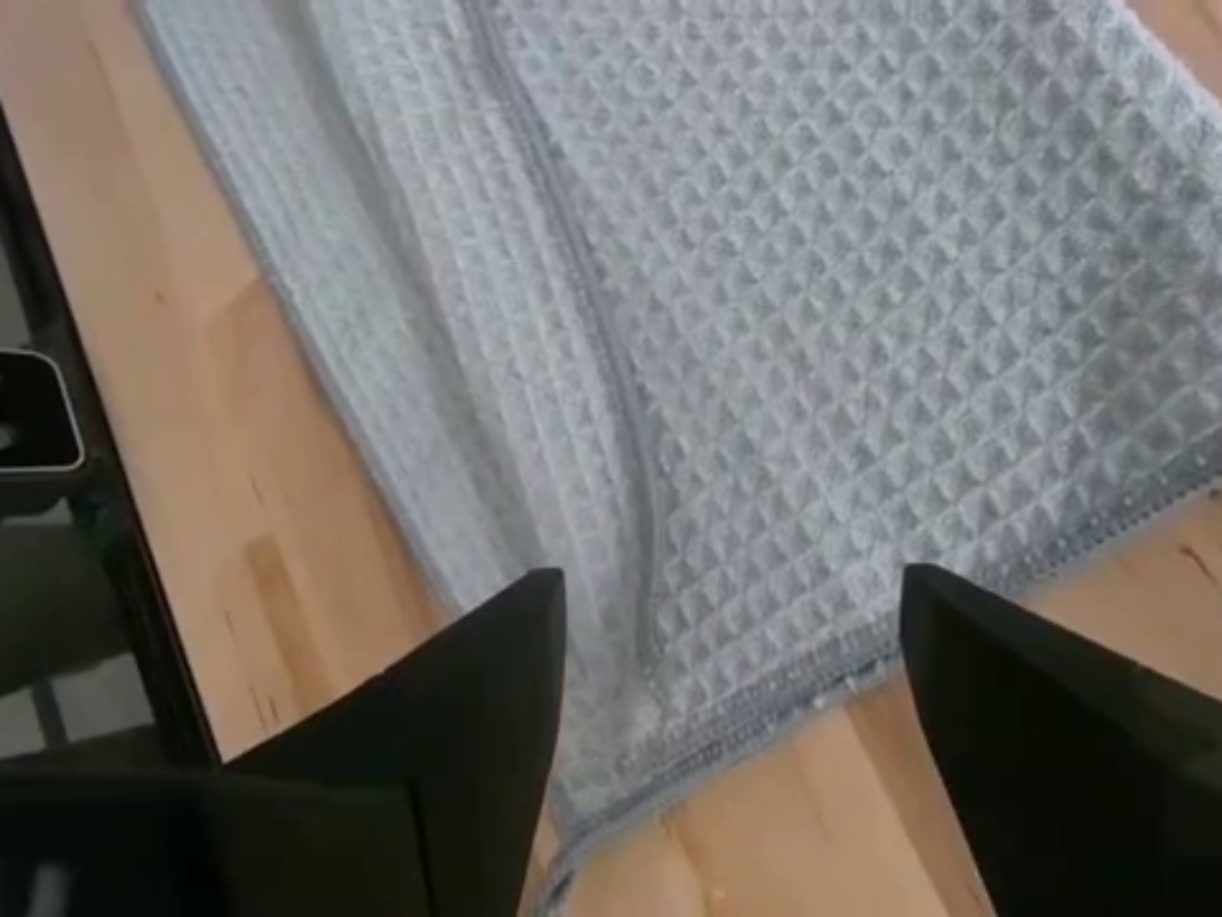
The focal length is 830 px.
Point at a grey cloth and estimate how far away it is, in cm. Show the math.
Position in the image: (798, 294)
Edges: (353, 440), (1162, 47)
Apparent size = √((1162 − 353)² + (440 − 47)²) = 899 px
Actual size ≈ 20.3 cm
Distance from the camera = focal length × actual size ÷ apparent size = 830 × 20.3 ÷ 899 = 18.7 cm
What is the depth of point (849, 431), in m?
0.17
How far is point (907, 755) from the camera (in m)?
0.17
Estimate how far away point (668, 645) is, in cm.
19.0
